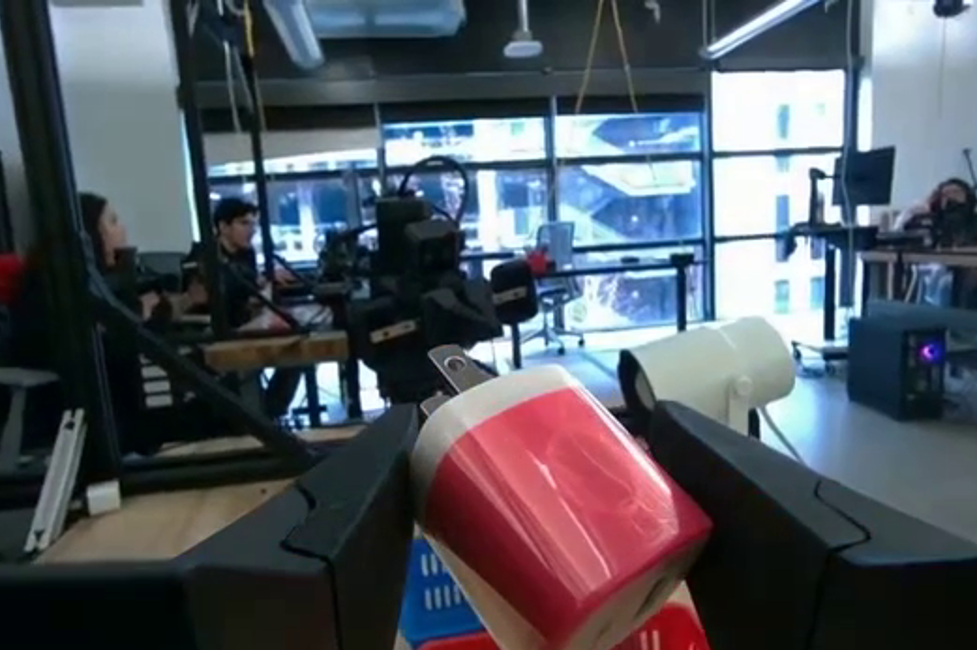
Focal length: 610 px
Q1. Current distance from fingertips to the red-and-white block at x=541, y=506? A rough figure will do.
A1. 0.03 meters.

